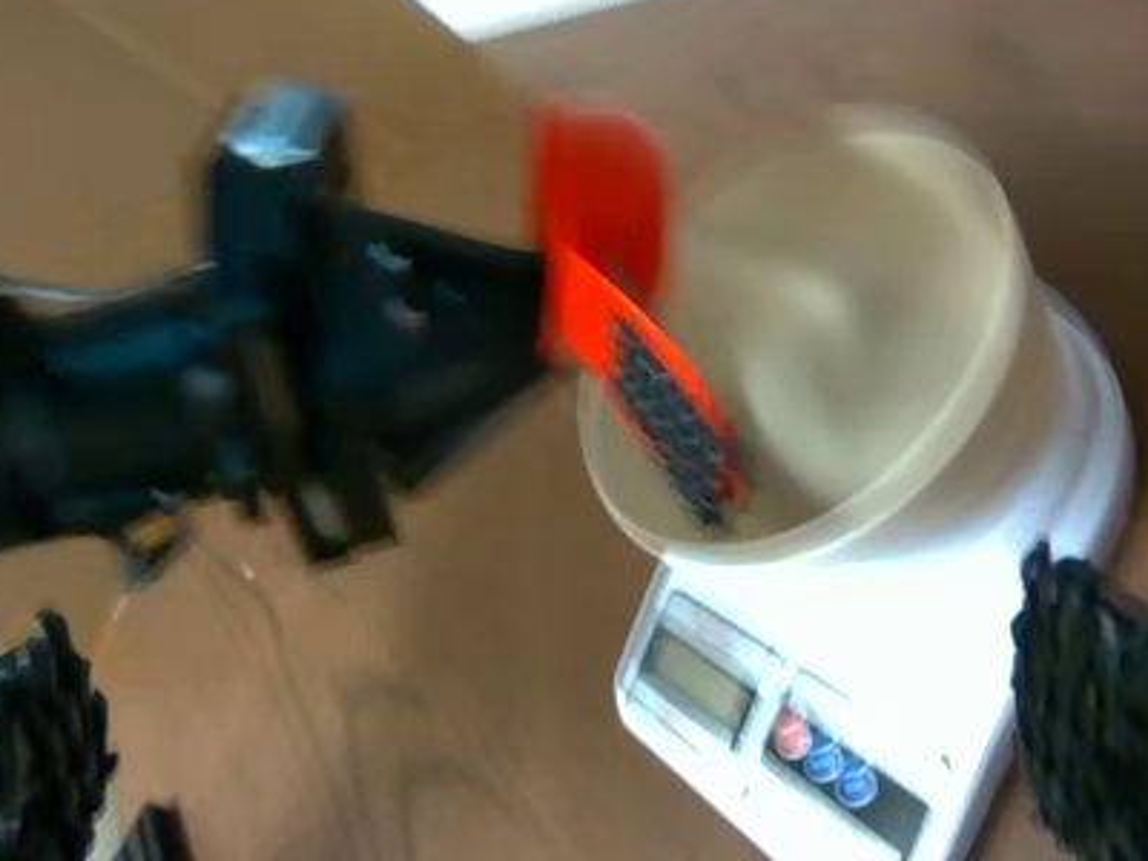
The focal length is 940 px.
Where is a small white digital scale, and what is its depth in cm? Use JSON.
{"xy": [813, 693], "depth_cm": 32.9}
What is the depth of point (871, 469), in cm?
34.4
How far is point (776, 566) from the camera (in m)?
0.268
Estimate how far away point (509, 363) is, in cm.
22.8
